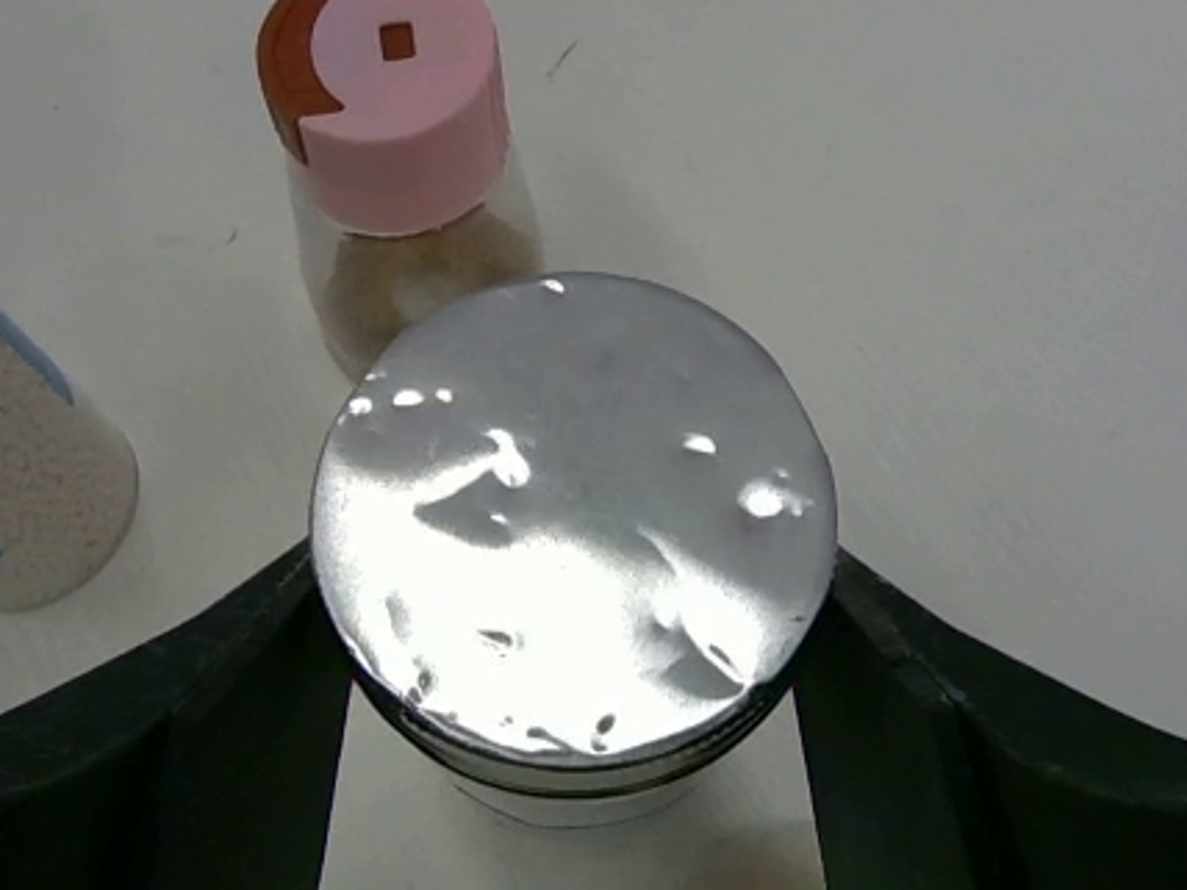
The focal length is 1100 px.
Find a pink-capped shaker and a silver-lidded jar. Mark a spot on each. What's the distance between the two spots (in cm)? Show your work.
Pink-capped shaker: pixel (378, 48), depth ≈ 20.6 cm
Silver-lidded jar: pixel (575, 519), depth ≈ 11.2 cm
Gap across the image ≈ 8.7 cm
Depth gap = 20.6 - 11.2 = 9.4 cm
Total distance = √(gap across the image² + depth gap²) = √(8.7² + 9.4²) = 12.8 cm
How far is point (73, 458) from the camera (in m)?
0.246
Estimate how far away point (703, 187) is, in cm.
32.0
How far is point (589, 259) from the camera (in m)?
0.310
